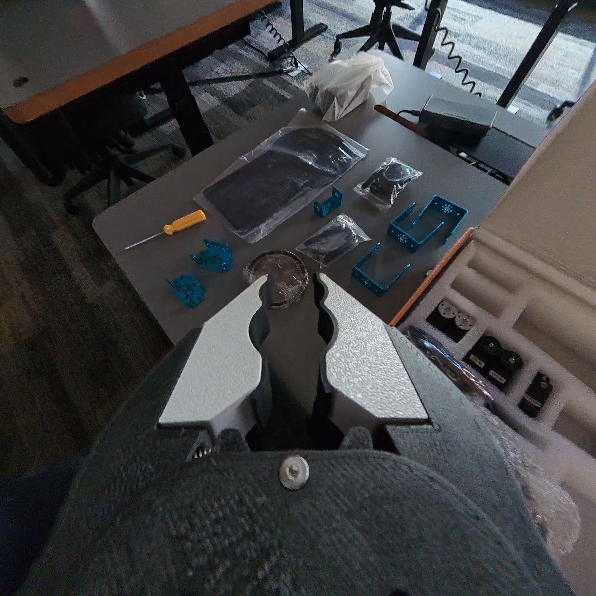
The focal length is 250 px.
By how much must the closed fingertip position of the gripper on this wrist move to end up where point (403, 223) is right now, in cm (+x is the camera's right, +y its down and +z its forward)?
(17.6, -11.1, 26.0)

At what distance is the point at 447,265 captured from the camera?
309mm

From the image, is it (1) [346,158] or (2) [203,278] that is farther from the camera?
(1) [346,158]

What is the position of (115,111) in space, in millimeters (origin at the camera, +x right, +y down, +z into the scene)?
(-684, -698, 937)

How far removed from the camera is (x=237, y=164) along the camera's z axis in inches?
19.02

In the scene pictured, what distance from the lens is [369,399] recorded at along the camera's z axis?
0.068m

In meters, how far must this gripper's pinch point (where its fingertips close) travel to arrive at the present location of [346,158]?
0.422

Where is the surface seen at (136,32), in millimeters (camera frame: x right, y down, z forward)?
(-384, -632, 595)

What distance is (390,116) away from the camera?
52.1cm

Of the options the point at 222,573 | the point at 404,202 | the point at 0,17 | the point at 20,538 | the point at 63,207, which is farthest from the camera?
the point at 63,207

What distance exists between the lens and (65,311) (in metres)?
1.168

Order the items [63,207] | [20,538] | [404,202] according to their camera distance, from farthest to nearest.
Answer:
[63,207] > [404,202] > [20,538]

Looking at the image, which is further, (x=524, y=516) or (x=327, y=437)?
(x=327, y=437)

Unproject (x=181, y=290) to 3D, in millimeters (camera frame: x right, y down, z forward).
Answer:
(-178, -12, 382)

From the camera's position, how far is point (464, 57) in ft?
5.784

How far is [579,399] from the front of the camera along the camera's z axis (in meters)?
0.240

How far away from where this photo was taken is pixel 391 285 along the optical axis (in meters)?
0.369

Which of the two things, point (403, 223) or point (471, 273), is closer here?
point (471, 273)

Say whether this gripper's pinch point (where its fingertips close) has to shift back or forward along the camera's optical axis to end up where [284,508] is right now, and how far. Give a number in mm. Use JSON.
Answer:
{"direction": "back", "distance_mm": 108}

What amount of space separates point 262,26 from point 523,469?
3031 mm

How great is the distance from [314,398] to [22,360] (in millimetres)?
1456

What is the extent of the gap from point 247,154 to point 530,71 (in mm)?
1529

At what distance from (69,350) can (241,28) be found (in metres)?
1.380

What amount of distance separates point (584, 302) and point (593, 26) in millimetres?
3089

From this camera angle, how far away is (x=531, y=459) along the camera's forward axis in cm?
19.1

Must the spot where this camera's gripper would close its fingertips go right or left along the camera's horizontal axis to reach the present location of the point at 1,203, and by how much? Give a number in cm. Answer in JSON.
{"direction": "left", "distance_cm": 172.6}
